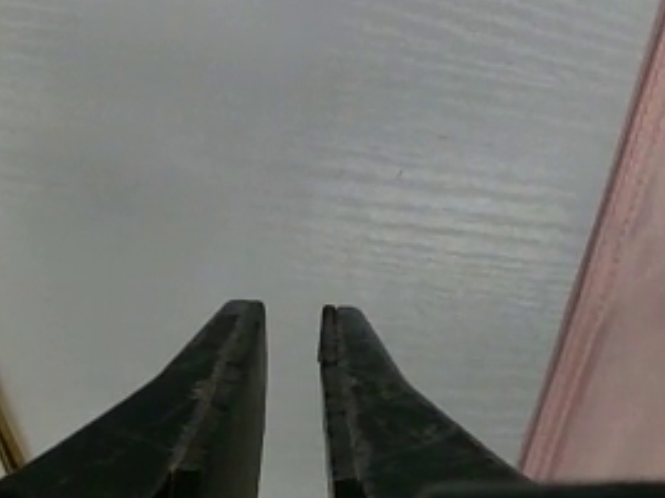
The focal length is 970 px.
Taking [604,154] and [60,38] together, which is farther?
[604,154]

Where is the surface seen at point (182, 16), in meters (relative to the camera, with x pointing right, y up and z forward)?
(-0.029, 0.045, 0.184)

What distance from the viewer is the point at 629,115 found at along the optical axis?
20.8 cm

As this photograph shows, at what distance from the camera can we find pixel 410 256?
213mm

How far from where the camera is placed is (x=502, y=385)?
231mm

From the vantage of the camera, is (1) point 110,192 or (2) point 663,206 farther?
(2) point 663,206

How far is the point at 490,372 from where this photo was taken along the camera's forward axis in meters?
0.229

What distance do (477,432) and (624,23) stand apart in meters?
0.101

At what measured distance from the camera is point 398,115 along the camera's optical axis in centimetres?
19.9

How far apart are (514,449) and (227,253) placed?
0.291 feet

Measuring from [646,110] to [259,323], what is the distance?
106 mm

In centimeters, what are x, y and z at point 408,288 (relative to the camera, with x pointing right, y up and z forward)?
(1.7, -0.9, 21.6)

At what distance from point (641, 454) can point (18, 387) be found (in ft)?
0.496

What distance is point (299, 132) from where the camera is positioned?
0.198m

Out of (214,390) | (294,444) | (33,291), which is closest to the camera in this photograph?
(214,390)

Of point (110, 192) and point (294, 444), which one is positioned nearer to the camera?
point (110, 192)

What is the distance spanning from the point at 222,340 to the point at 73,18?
0.086 metres

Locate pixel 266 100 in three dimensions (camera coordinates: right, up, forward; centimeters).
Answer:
(-1.3, 3.0, 19.4)

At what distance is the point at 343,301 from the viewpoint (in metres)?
0.215

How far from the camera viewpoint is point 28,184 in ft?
0.632

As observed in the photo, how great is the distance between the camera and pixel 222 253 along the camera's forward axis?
0.206m

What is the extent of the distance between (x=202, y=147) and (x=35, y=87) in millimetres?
34

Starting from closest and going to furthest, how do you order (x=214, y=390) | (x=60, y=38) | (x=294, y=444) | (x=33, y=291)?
(x=214, y=390)
(x=60, y=38)
(x=33, y=291)
(x=294, y=444)
